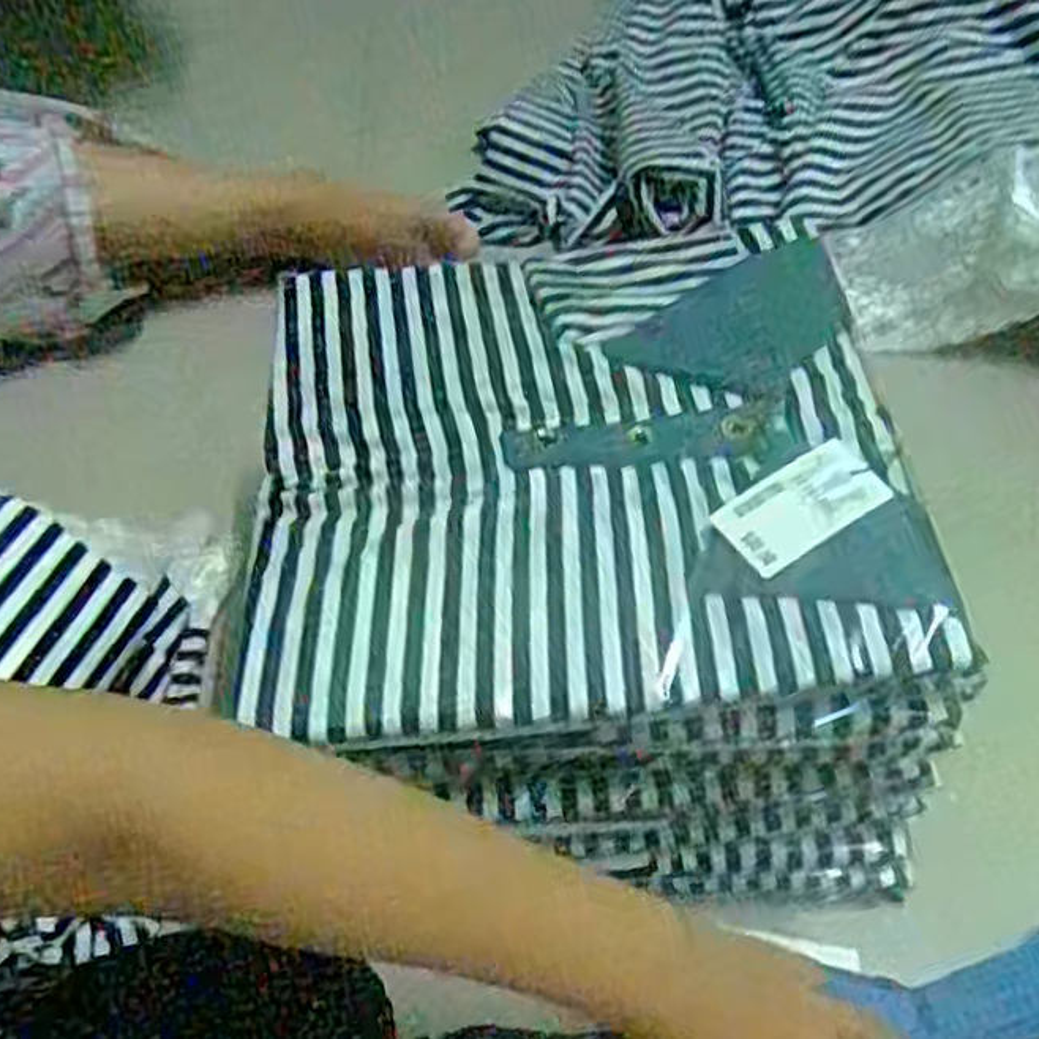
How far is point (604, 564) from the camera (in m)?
0.46
